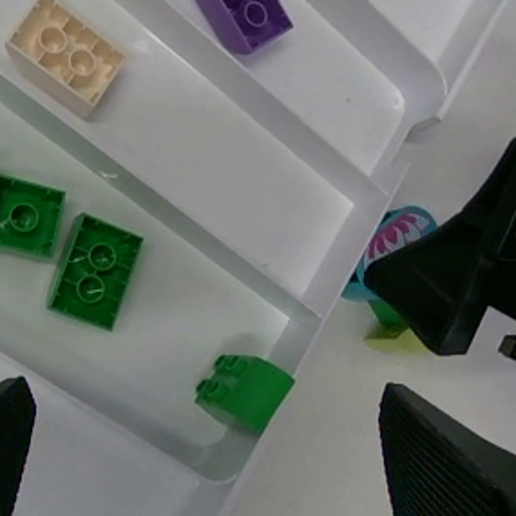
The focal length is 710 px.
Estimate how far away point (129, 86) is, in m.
0.36
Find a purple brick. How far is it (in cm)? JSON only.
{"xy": [239, 4], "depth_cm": 37.2}
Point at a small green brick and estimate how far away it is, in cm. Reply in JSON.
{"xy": [26, 212], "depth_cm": 32.5}
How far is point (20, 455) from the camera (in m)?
0.15
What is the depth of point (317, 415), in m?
0.41
